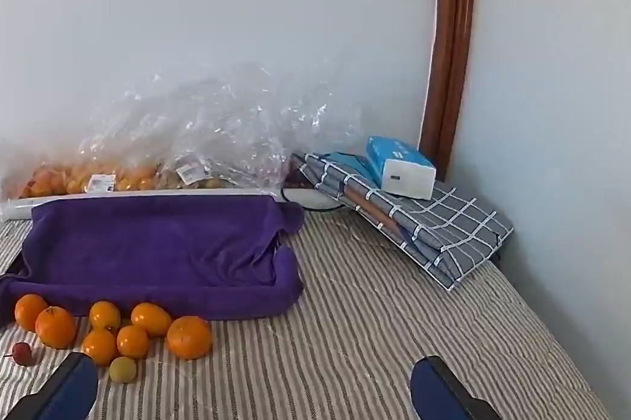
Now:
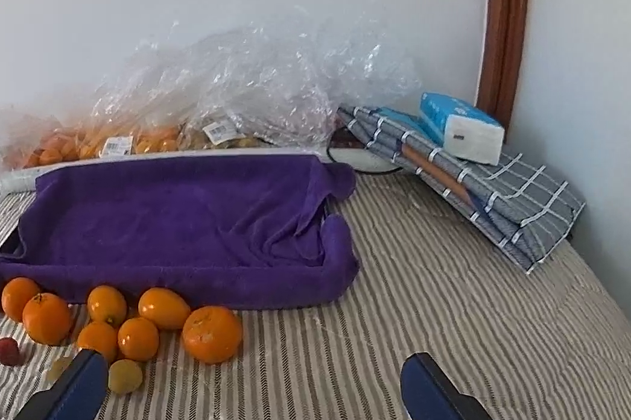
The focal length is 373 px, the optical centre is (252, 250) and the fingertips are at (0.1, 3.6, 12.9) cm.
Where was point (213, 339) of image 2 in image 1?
[191, 340]
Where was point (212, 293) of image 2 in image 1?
[188, 307]
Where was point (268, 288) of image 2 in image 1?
[231, 303]
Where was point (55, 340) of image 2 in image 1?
[62, 345]
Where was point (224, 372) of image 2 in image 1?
[199, 365]
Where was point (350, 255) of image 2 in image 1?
[297, 278]
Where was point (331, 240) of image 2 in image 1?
[281, 266]
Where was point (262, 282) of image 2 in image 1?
[227, 299]
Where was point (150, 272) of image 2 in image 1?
[139, 291]
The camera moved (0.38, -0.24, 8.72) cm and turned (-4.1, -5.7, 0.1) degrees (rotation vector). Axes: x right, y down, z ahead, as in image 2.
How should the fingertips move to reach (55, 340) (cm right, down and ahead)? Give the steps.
In image 1: (62, 345)
Lens distortion: large, but it has little effect on this depth
Without the rotation = (62, 345) rotated by (4.1, 5.7, -0.1) degrees = (109, 314)
Shift in x = 109 - 55 = 54 px
Pixels from centre = 109 - 252 = -143 px
Depth = (focal length * move right - pixels from centre * move ahead) / shift = (373 * 0.38 - (-143) * 8.72) / 54 = (141.74 - (-1246.96)) / 54 = 1388.7 / 54 = 25.7 cm
Right of the camera ≈ -15.5 cm
Down from the camera ≈ 7.1 cm
From the fingertips = (right, down, depth) - fingertips = (-15.5, 7.1, 25.7) - (0.1, 3.6, 12.9) = (-15.6, 3.5, 12.8) cm
Would closing now pinch that exact spot? no
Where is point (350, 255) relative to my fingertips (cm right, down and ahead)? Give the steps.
In image 1: (297, 278)
Lens distortion: too large to triangulate
Depth by eye ≈ 29.9 cm
Right of the camera = (x - centre x) * depth / focal length = (350 - 252) * 29.9 / 373 = 7.9 cm
Down from the camera = (y - centre y) * depth / focal length = (255 - 250) * 29.9 / 373 = 0.4 cm
From the fingertips = (right, down, depth) - fingertips = (7.9, 0.4, 29.9) - (0.1, 3.6, 12.9) = (7.8, -3.2, 17.0) cm
Would closing now pinch that exact spot? no
